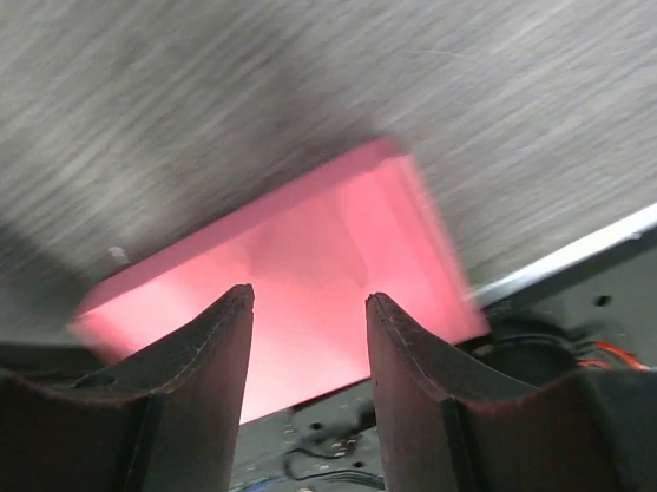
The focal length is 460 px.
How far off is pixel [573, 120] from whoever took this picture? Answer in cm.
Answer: ~15.8 centimetres
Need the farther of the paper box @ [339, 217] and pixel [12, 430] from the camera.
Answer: the paper box @ [339, 217]
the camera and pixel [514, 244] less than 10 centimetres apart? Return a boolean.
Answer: false
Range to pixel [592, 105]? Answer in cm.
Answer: ~15.5 centimetres
